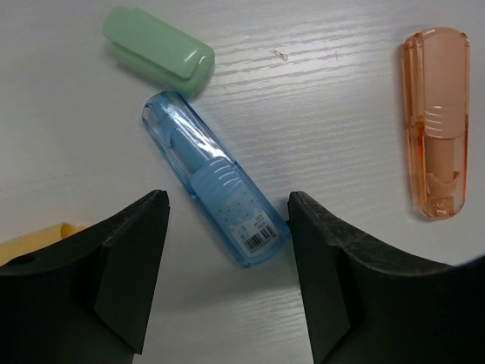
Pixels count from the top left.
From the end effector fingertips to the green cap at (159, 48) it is 68 millimeters.
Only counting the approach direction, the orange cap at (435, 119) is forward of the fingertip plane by 25 millimeters.
